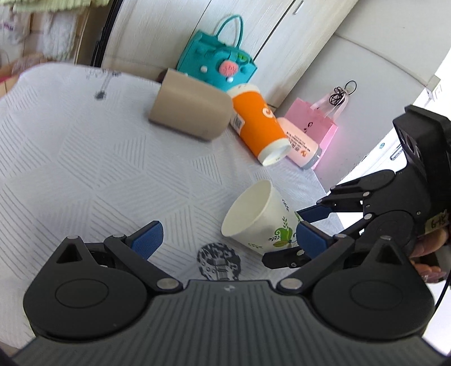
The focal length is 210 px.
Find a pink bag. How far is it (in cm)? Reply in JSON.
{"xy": [315, 120], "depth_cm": 94.5}
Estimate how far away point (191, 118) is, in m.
0.26
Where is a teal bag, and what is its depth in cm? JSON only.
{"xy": [224, 66], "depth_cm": 73.3}
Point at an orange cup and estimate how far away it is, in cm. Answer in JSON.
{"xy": [256, 124], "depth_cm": 32.6}
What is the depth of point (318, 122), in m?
0.92
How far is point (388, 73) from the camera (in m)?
0.66
